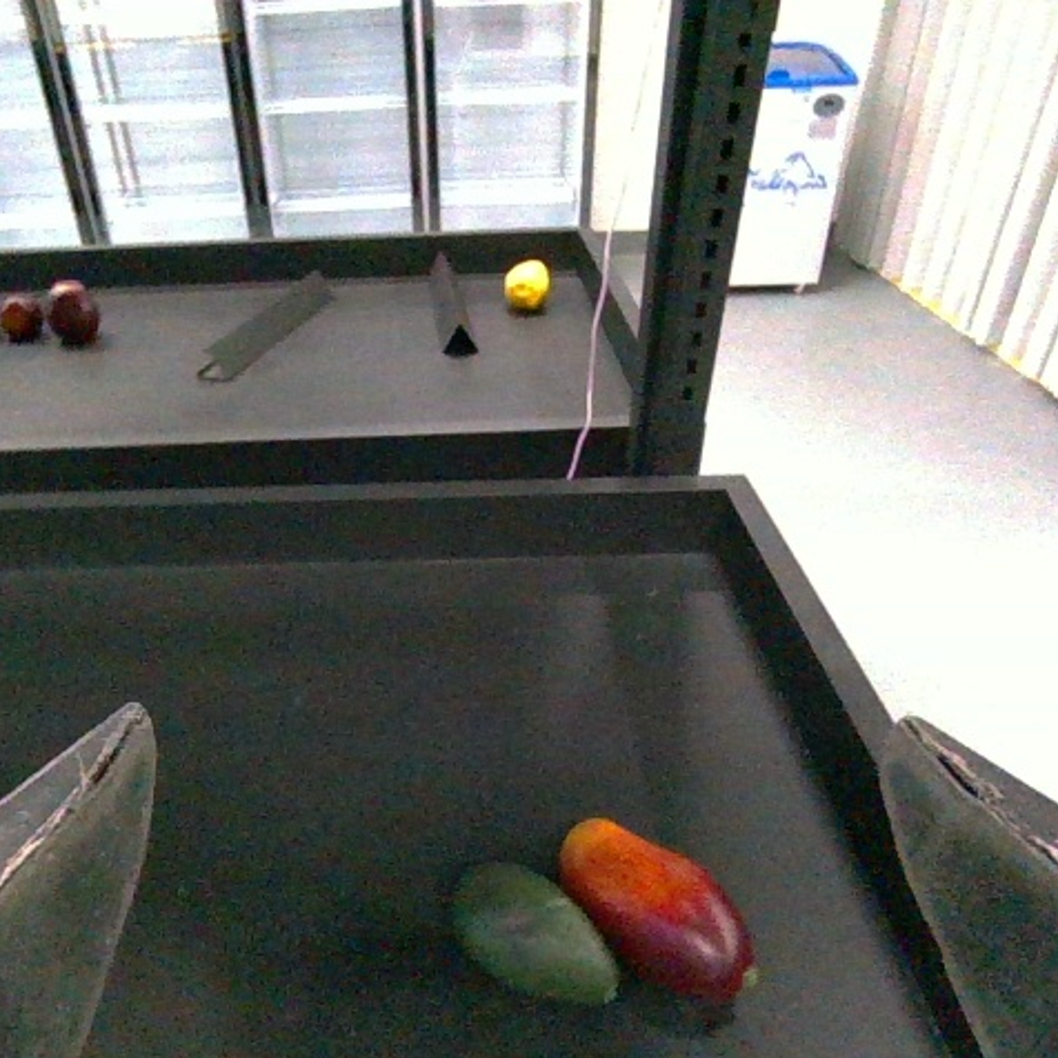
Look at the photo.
true width of the mango located at (521, 927):
6 cm
